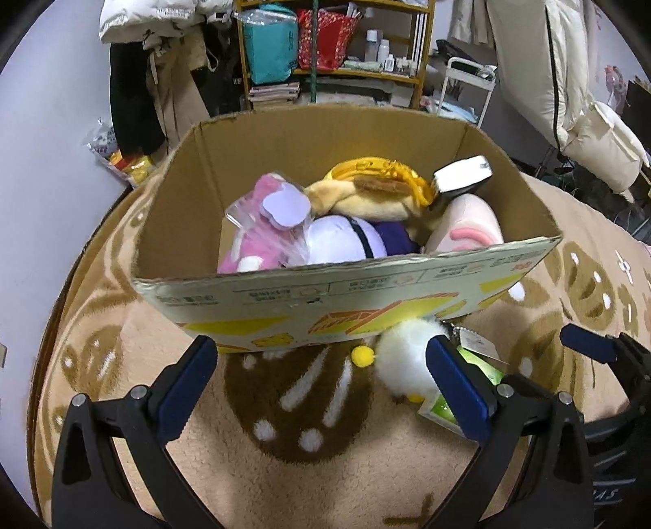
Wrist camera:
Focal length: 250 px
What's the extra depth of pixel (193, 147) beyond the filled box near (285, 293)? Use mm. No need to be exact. Approx. 58 mm
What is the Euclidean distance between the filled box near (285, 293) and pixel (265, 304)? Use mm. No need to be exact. Approx. 13 mm
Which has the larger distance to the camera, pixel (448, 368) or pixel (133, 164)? Pixel (133, 164)
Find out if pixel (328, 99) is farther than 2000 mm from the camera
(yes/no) No
